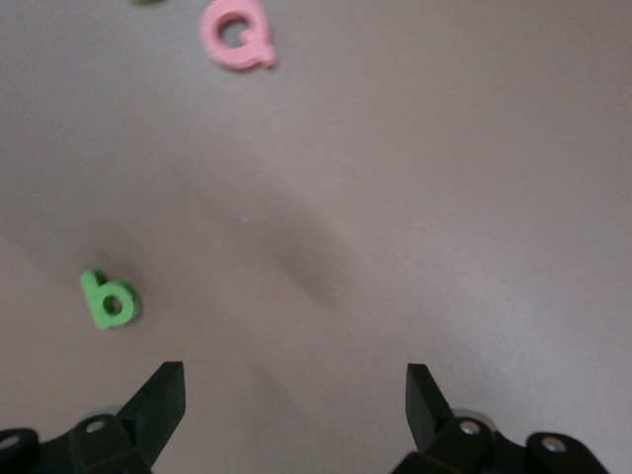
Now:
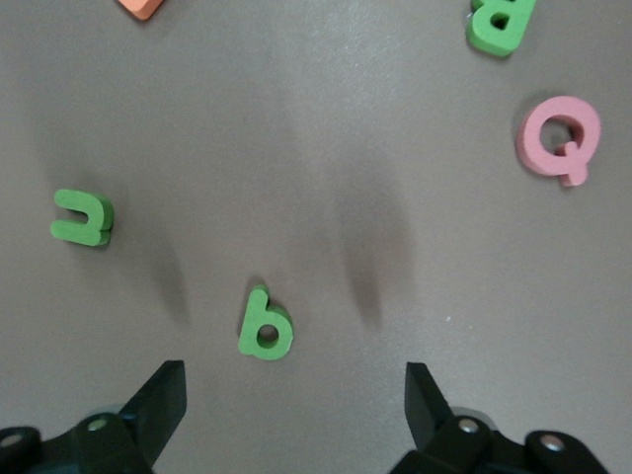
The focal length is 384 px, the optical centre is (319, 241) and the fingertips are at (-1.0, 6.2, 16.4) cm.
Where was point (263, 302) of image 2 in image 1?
[93, 281]
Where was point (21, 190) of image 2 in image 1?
out of view
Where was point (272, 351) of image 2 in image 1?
[121, 315]
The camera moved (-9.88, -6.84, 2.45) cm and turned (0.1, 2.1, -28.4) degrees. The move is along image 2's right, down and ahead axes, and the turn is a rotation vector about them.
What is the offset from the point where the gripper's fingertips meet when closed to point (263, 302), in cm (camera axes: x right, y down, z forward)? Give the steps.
In image 1: (93, 281)
Lens distortion: small
With the camera's turn undone = (93, 281) rotated by (-0.1, -2.1, 28.4) degrees = (82, 164)
Parallax in x = 82 - 263 = -181 px
Pixels from centre = 82 - 319 = -237 px
Depth = (focal length · move right - pixels from centre · move ahead) / parallax = (384 · (-9.88) - (-237) · 2.45) / (-181) = (-3793.92 - (-580.65)) / (-181) = -3213.27 / (-181) = 17.8 cm
Right of the camera = (x - centre x) · depth / focal length = (263 - 319) · 17.8 / 384 = -2.6 cm
Down from the camera = (y - centre y) · depth / focal length = (302 - 241) · 17.8 / 384 = 2.8 cm
From the fingertips = (right, down, depth) - fingertips = (-2.6, 2.8, 17.8) - (-1.0, 6.2, 16.4) = (-1.6, -3.4, 1.4) cm
Would the fingertips close on that exact spot? no
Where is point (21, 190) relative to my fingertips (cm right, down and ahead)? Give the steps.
In image 1: out of view, so can't triangulate
Depth ≈ 18.0 cm
Right of the camera = (x - centre x) · depth / focal length = (21 - 319) · 18.0 / 384 = -14.0 cm
Down from the camera = (y - centre y) · depth / focal length = (190 - 241) · 18.0 / 384 = -2.4 cm
From the fingertips = (right, down, depth) - fingertips = (-14.0, -2.4, 18.0) - (-1.0, 6.2, 16.4) = (-13.0, -8.6, 1.6) cm
Would the fingertips close on that exact spot? no
